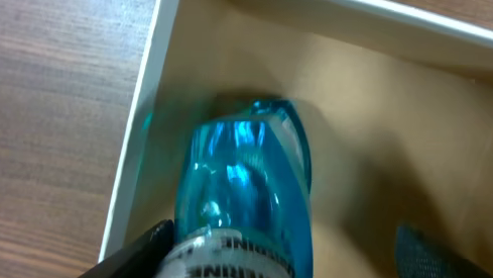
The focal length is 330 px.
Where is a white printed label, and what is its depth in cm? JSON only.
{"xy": [218, 267], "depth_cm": 6.8}
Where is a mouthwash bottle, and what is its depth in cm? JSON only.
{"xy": [240, 257], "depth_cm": 7.2}
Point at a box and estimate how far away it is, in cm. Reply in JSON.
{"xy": [462, 117], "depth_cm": 21.2}
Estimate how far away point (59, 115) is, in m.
0.224
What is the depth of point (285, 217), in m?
0.092
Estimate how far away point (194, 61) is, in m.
0.154
